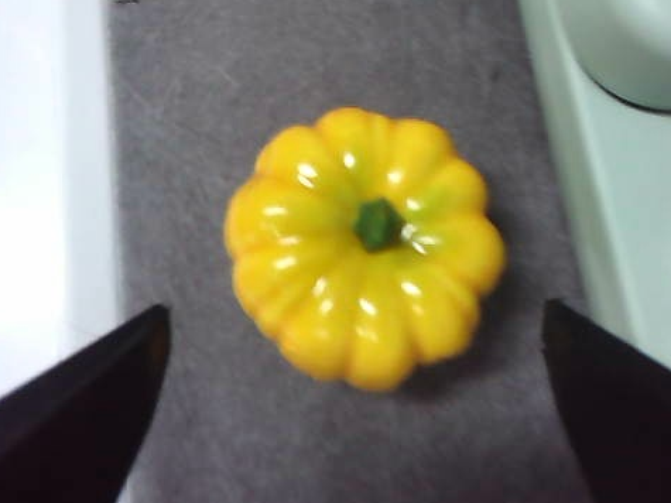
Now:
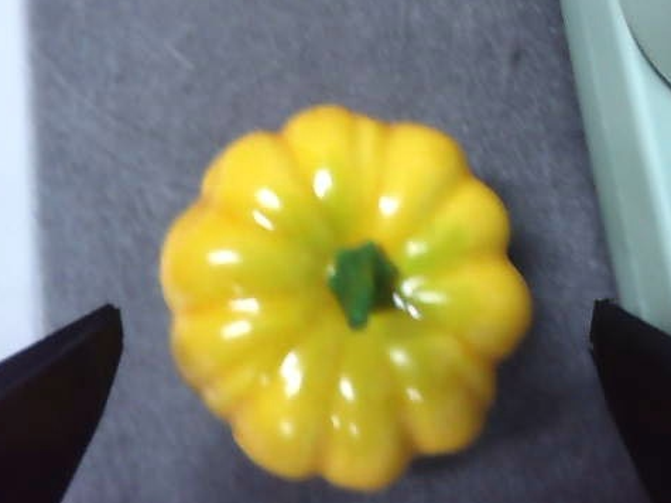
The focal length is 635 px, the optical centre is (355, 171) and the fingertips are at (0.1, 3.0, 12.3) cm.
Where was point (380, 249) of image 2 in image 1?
[390, 203]
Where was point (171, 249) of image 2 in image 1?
[234, 208]
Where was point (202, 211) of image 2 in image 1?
[257, 181]
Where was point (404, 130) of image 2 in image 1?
[407, 122]
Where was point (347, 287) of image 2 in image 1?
[366, 230]
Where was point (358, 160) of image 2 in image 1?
[373, 142]
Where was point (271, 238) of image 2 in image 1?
[311, 196]
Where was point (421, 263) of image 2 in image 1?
[420, 214]
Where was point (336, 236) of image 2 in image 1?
[358, 194]
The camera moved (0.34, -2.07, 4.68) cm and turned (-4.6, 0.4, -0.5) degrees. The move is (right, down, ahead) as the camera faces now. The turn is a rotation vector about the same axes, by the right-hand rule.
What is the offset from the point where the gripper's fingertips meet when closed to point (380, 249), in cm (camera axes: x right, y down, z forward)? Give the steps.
Same point in image 1: (390, 203)
Lens distortion: small
With the camera's turn undone = (390, 203) rotated by (4.6, -0.4, 0.5) degrees = (385, 152)
Disparity in y = 152 − 249 = -97 px
Pixels from centre = 152 − 171 = -19 px
Depth = (focal length × move down − pixels from centre × move ahead) ÷ disparity = (635 × (-2.07) − (-19) × 4.68) ÷ (-97) = (-1314.45 − (-88.92)) ÷ (-97) = -1225.53 ÷ (-97) = 12.6 cm
Right of the camera = (x − centre x) × depth ÷ focal length = (380 − 355) × 12.6 ÷ 635 = 0.5 cm
Down from the camera = (y − centre y) × depth ÷ focal length = (249 − 171) × 12.6 ÷ 635 = 1.5 cm
Offset = (right, down, depth) − fingertips = (0.5, 1.5, 12.6) − (0.1, 3.0, 12.3) = (0.4, -1.5, 0.3) cm
Between the fingers? maybe
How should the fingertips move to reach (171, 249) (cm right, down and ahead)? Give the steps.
Same point in image 1: (234, 208)
Lens distortion: small
With the camera's turn undone = (234, 208) rotated by (4.6, -0.4, 0.5) degrees = (229, 156)
Disparity in y = 156 − 249 = -93 px
Pixels from centre = 156 − 171 = -15 px
Depth = (focal length × move down − pixels from centre × move ahead) ÷ disparity = (635 × (-2.07) − (-15) × 4.68) ÷ (-93) = (-1314.45 − (-70.2)) ÷ (-93) = -1244.25 ÷ (-93) = 13.4 cm
Right of the camera = (x − centre x) × depth ÷ focal length = (171 − 355) × 13.4 ÷ 635 = -3.9 cm
Down from the camera = (y − centre y) × depth ÷ focal length = (249 − 171) × 13.4 ÷ 635 = 1.6 cm
Offset = (right, down, depth) − fingertips = (-3.9, 1.6, 13.4) − (0.1, 3.0, 12.3) = (-4.0, -1.4, 1.1) cm
Between the fingers? maybe
